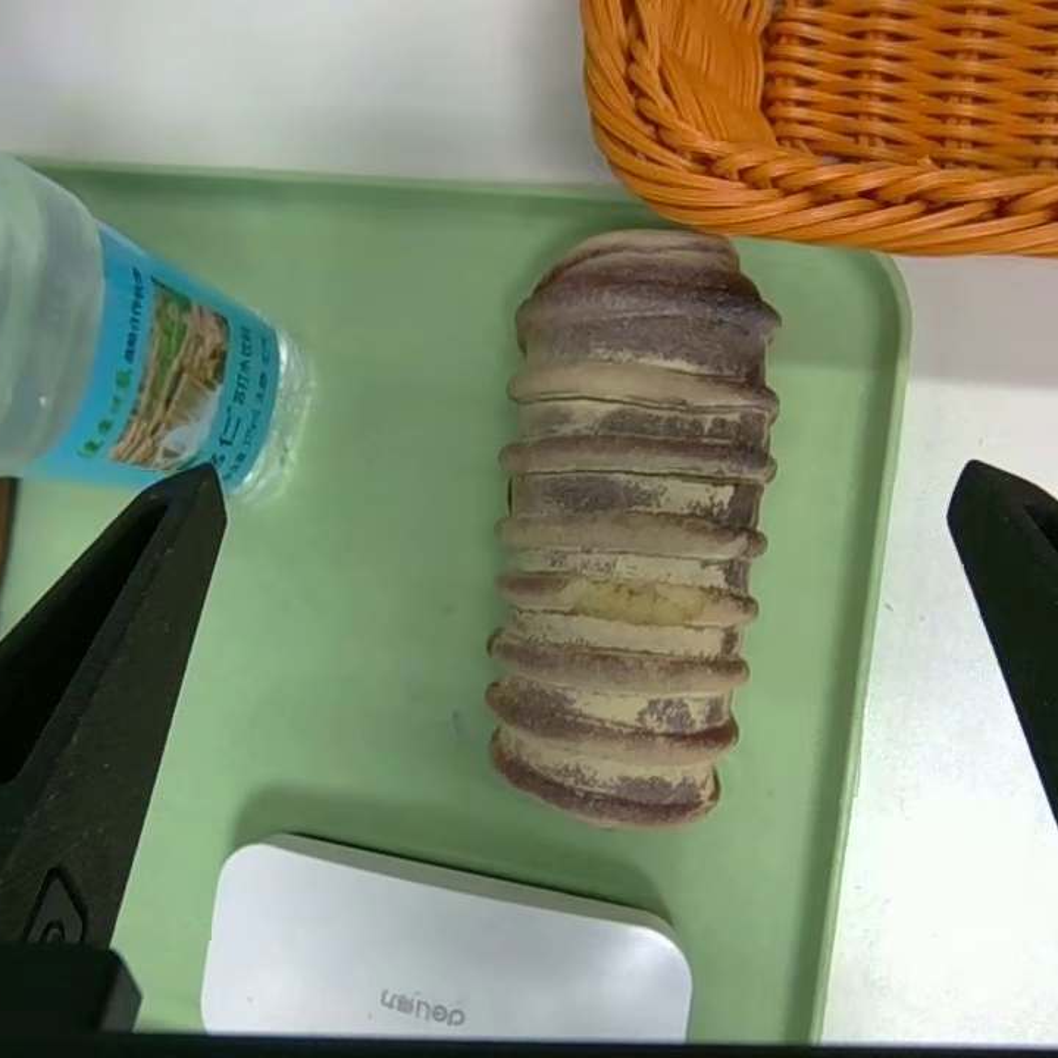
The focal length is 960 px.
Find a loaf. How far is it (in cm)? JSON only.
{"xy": [634, 520], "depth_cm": 23.0}
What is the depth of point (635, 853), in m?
0.267
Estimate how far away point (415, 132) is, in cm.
29.2
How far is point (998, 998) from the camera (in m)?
0.250
